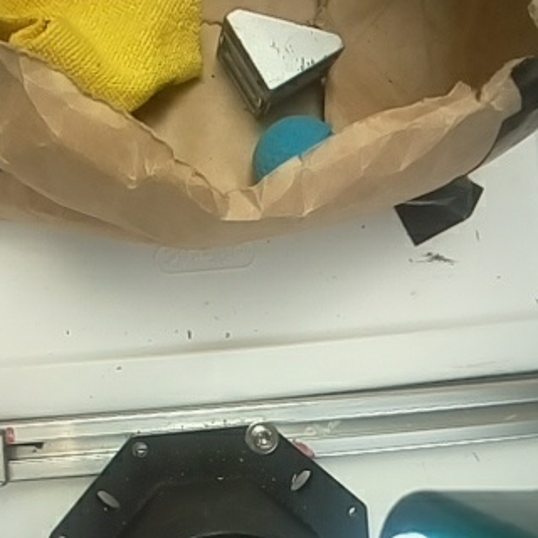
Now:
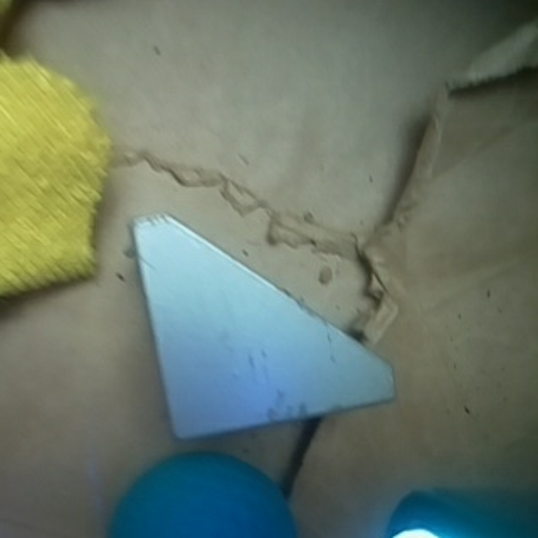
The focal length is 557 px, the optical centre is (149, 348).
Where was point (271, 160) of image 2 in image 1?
[261, 1]
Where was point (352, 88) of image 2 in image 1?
out of view
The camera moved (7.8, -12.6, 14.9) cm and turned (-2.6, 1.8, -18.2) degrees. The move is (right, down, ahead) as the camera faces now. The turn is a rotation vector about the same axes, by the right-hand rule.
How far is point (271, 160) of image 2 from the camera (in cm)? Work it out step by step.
In image 1: (261, 1)
Lens distortion: too large to triangulate
Depth by eye ≈ 13.0 cm
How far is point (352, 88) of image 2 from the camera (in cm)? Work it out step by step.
In image 1: out of view, so can't triangulate
Depth by eye ≈ 12.7 cm
